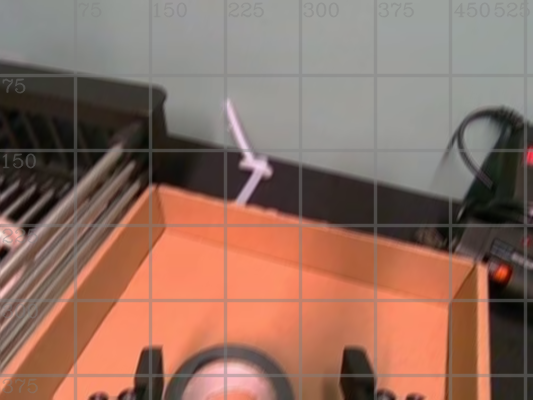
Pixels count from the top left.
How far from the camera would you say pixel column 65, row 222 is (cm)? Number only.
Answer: 22.4
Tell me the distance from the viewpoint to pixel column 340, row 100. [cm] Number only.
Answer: 33.0
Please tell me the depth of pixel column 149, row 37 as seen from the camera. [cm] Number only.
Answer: 35.0
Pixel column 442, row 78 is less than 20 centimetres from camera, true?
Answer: no
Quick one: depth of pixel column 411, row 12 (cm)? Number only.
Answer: 28.0
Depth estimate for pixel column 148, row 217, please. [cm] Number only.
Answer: 28.4
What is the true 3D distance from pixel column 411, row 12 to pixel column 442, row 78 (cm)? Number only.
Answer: 4.7
